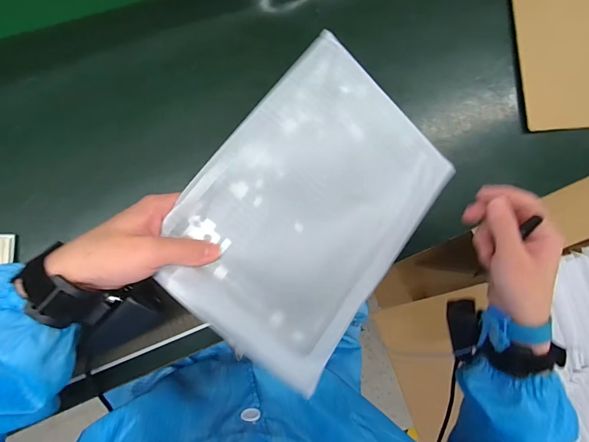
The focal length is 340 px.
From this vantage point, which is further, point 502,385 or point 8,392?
point 502,385

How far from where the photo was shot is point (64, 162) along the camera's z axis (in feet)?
1.231

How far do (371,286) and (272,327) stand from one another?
10.6 cm

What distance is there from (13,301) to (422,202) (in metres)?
0.365

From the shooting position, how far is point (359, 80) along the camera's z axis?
0.346 metres

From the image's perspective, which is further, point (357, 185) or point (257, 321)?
point (357, 185)

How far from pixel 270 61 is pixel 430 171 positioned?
226mm

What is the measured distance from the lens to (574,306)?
24.65 inches

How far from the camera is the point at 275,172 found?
0.315m

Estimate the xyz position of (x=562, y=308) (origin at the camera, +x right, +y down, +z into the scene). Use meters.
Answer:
(0.493, 0.160, 0.629)

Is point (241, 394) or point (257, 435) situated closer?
point (257, 435)

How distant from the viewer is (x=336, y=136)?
1.103 ft

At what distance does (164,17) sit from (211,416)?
434mm

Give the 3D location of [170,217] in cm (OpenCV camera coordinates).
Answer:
(-10.0, -0.3, 27.5)

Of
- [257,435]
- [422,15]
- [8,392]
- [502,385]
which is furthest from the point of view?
[422,15]

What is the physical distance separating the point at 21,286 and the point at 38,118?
0.708 feet

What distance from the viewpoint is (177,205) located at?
27.8 cm

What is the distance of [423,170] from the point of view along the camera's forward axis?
0.369 meters

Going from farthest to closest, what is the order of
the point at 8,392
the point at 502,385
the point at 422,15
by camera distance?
the point at 422,15
the point at 502,385
the point at 8,392

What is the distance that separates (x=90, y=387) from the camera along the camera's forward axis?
34.6 centimetres

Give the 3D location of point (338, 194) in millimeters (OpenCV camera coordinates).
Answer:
(43, -26, 337)

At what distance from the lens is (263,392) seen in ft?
1.263

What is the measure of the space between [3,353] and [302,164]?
0.267 m
